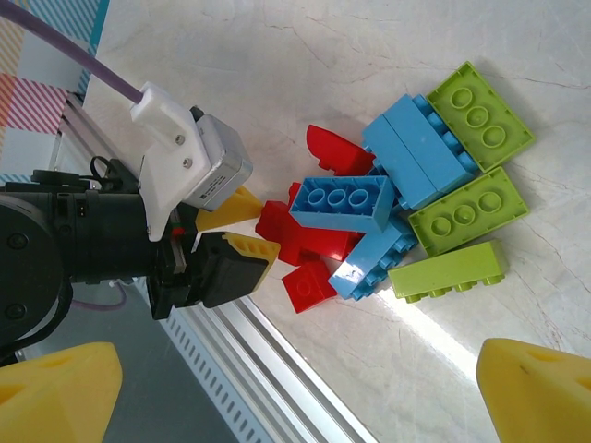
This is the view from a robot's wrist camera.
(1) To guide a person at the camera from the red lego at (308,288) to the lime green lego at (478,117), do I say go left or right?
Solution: Right.
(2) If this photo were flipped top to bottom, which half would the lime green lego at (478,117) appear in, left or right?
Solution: Right.
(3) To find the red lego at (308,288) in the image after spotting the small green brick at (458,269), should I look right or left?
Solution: Left.
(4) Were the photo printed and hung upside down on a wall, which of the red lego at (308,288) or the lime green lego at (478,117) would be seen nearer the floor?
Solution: The lime green lego.
